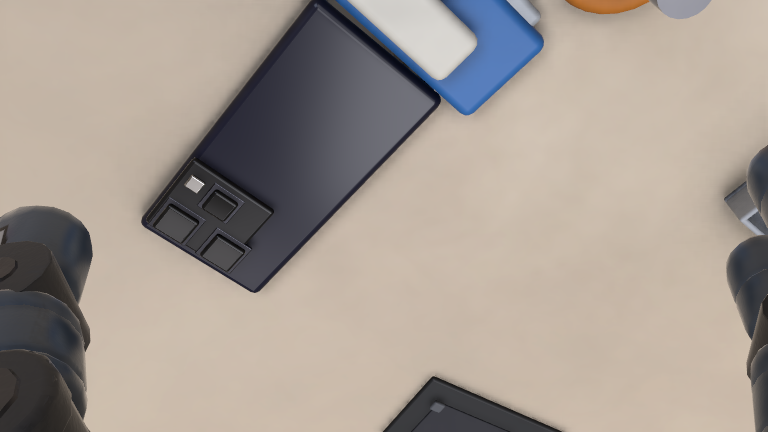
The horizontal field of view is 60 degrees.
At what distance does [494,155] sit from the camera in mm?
331

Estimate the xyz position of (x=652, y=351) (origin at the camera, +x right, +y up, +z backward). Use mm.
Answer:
(162, -82, -403)

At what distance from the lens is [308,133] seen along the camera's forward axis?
316 millimetres

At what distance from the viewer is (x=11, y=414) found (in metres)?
0.085

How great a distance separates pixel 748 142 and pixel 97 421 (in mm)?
424

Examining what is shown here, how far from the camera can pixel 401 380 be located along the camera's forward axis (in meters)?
0.420

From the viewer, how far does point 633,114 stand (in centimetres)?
31.8

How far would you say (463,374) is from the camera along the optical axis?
0.416m

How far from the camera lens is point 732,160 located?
0.331 m

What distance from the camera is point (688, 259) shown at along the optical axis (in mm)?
364

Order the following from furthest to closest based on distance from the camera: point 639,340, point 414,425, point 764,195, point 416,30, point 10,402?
point 414,425 → point 639,340 → point 416,30 → point 764,195 → point 10,402

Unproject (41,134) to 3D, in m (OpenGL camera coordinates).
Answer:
(-0.168, 0.040, -0.328)

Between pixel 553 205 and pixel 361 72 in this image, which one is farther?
pixel 553 205

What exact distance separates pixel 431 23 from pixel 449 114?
0.179 ft

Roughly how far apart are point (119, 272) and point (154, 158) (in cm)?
8.0

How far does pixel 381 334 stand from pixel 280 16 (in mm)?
194

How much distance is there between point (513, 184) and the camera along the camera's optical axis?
0.340 meters

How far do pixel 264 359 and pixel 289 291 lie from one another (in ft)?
0.190

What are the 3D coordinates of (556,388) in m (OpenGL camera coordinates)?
(0.109, -0.109, -0.421)

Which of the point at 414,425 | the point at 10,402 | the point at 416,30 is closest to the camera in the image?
the point at 10,402

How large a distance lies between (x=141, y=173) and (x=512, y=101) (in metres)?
0.188

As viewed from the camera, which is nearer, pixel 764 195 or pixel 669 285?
pixel 764 195

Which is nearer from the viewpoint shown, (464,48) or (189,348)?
(464,48)
